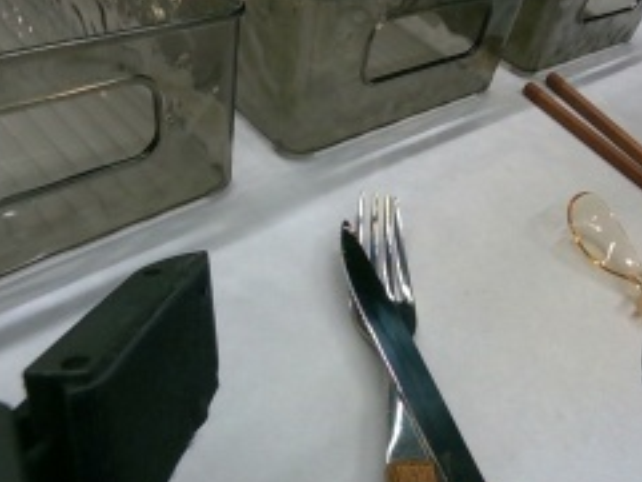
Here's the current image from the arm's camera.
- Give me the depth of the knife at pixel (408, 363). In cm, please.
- Close to 18.2 centimetres.
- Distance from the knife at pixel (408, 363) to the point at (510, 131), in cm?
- roughly 17.7 centimetres
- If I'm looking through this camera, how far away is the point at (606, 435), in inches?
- It's about 7.2 inches away.
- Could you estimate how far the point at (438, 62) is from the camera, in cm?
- The camera is 28.3 centimetres from the point at (438, 62).
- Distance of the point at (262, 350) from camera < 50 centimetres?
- yes
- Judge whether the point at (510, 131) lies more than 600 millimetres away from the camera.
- no
